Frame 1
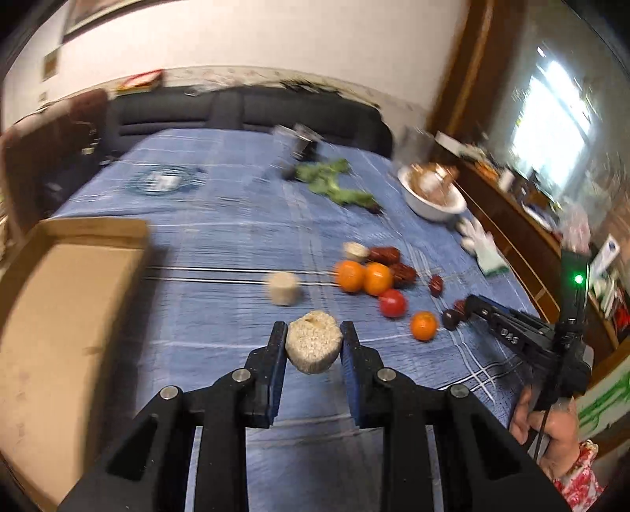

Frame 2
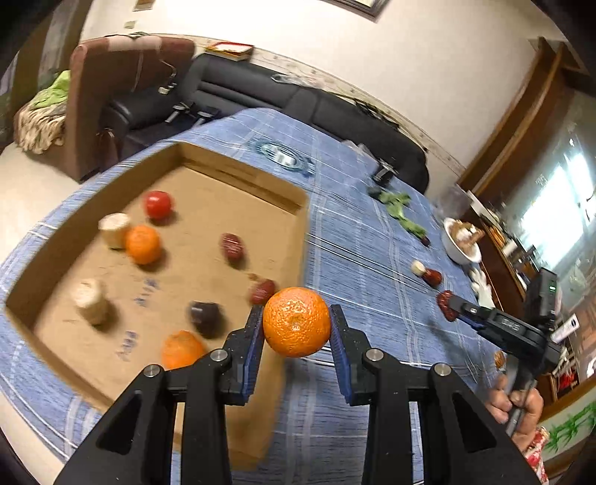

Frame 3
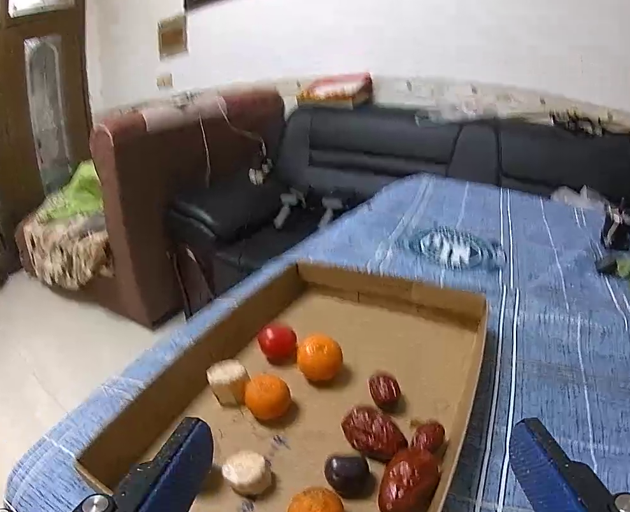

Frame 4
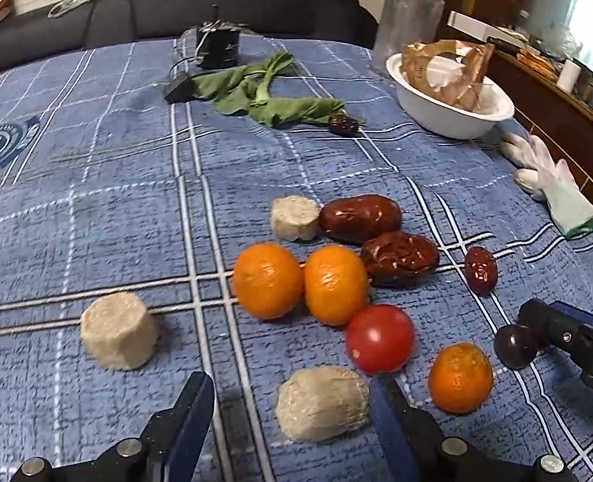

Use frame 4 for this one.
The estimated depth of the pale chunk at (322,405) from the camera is 10.8 cm.
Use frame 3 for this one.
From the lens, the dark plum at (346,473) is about 19.7 cm away.
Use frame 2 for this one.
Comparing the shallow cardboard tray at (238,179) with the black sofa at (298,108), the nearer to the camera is the shallow cardboard tray.
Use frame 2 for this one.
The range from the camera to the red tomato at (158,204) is 19.3 cm.
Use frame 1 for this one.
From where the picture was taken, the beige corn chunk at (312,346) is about 10.1 cm away.
